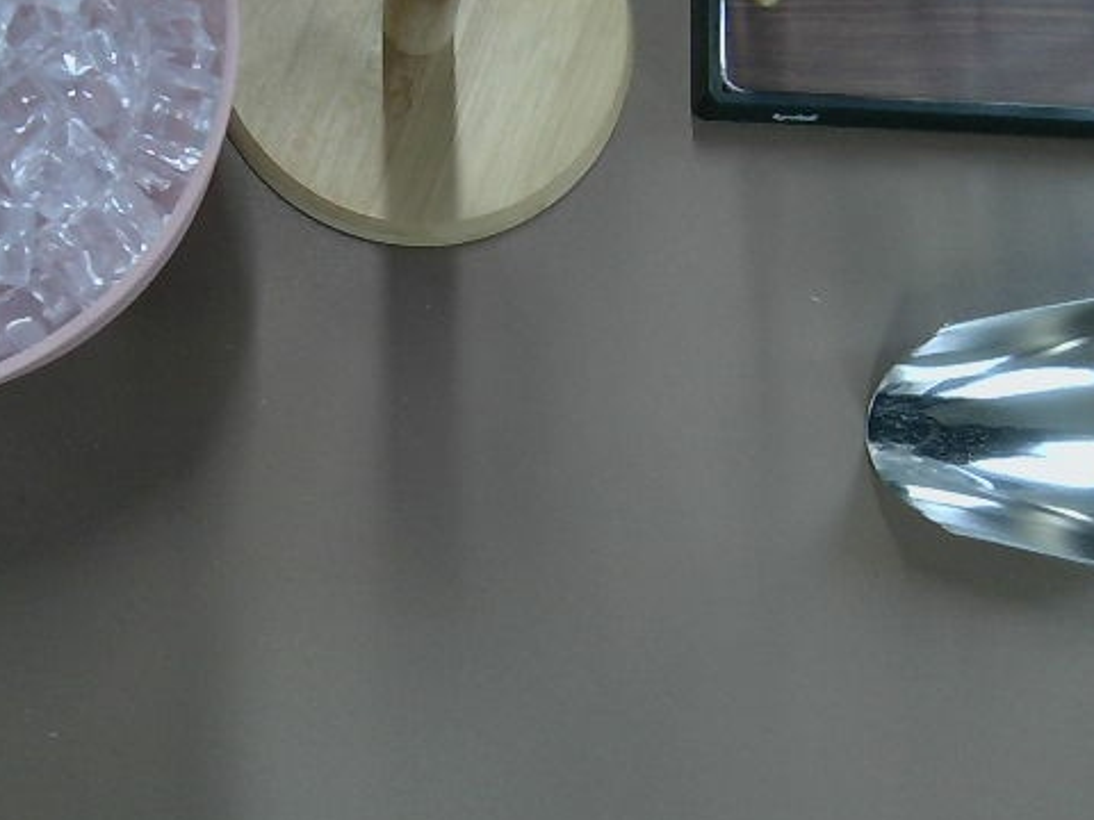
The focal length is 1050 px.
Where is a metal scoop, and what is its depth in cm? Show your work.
Pixel: (1003, 429)
Edges: (992, 315), (992, 543)
Span in pixels = 543 - 315 = 228 px
Actual span ≈ 7.6 cm
Distance from the camera = focal length * actual span / span in pixels = 1050 * 7.6 / 228 = 35.0 cm
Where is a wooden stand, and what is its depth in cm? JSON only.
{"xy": [425, 51], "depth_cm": 35.8}
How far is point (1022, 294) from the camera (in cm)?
37.8
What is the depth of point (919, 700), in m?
0.362
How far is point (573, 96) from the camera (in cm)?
36.4
